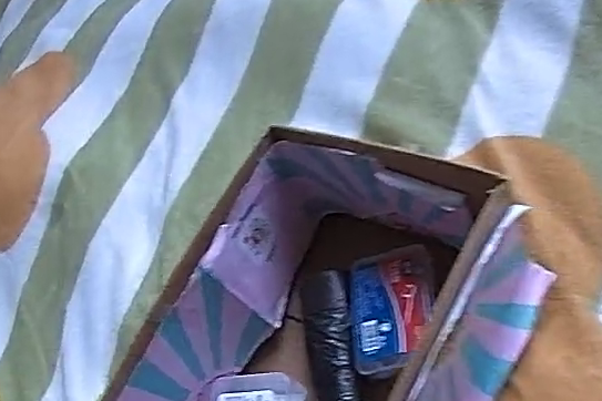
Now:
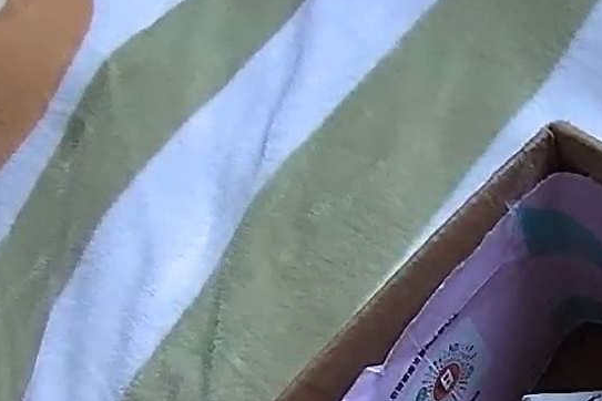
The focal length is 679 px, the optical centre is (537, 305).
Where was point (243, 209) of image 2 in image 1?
[163, 221]
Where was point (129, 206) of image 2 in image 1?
[101, 238]
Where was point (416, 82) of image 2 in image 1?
[234, 135]
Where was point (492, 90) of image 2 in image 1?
hidden
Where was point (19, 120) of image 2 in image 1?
[18, 216]
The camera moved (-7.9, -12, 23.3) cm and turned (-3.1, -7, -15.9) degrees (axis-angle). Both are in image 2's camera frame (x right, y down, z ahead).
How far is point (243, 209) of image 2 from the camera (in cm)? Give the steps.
Same point in image 1: (163, 221)
Lens distortion: too large to triangulate
Depth ≈ 25.1 cm
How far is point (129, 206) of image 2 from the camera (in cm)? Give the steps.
Same point in image 1: (101, 238)
Lens distortion: too large to triangulate
Depth ≈ 25.7 cm
